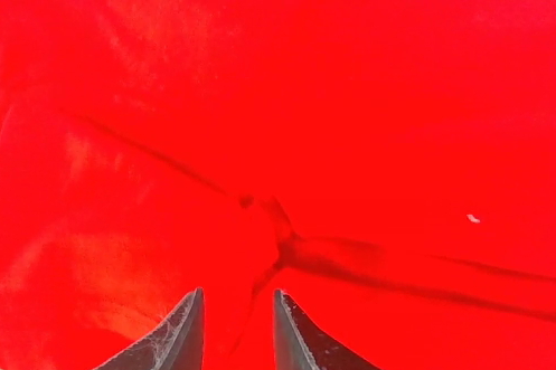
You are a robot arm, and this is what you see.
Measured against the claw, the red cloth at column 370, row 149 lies right.
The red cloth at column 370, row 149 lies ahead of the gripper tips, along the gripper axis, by 72mm.
